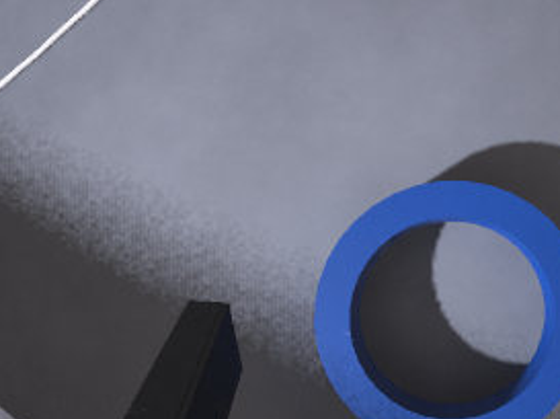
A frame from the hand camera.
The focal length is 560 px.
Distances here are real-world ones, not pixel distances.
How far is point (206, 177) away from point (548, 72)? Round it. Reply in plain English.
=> Straight line: 0.16 meters.
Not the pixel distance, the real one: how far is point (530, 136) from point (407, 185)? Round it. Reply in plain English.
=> Roughly 0.06 meters.
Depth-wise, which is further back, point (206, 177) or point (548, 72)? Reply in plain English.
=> It's point (206, 177).
